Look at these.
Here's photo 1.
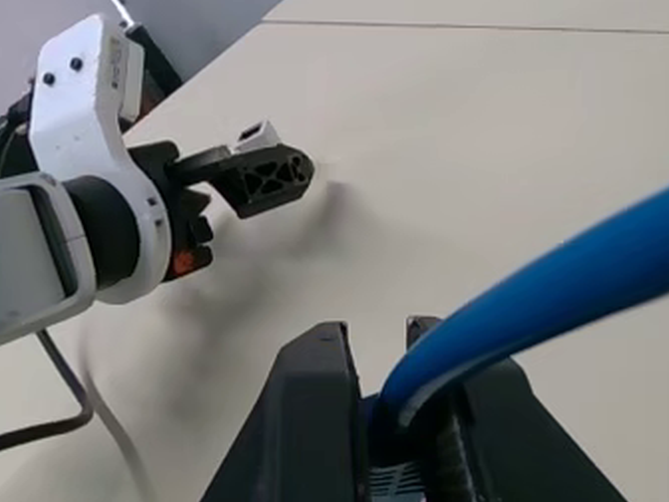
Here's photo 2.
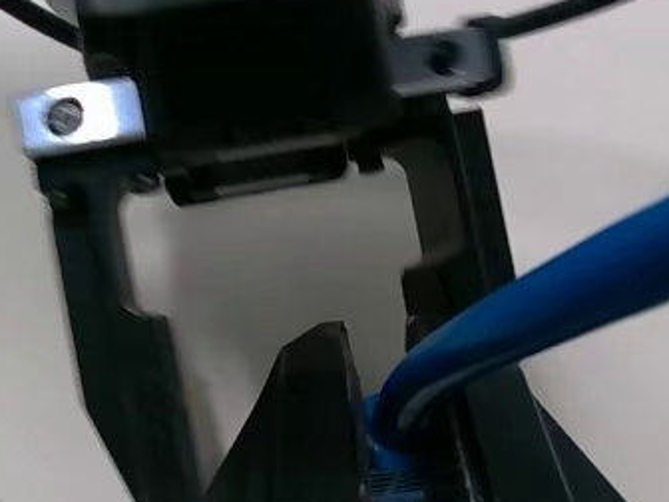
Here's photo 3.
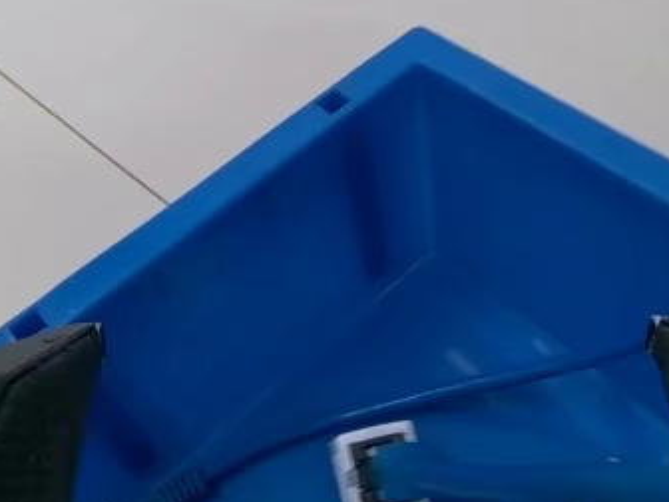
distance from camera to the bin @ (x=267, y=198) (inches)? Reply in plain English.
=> Somewhere near 7.5 in.
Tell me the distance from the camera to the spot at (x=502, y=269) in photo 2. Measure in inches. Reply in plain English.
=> About 5.1 in from the camera.
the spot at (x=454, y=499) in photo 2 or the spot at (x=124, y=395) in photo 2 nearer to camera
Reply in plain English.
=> It looks like the spot at (x=454, y=499) in photo 2 is nearer.
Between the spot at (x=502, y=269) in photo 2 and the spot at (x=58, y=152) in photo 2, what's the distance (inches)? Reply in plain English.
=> The distance is about 2.8 in.
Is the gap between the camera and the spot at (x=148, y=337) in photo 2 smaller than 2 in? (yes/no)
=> No
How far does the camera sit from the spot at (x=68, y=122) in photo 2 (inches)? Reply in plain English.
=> About 4.6 in from the camera.
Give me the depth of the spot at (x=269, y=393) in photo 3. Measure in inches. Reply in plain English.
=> 8.9 in.
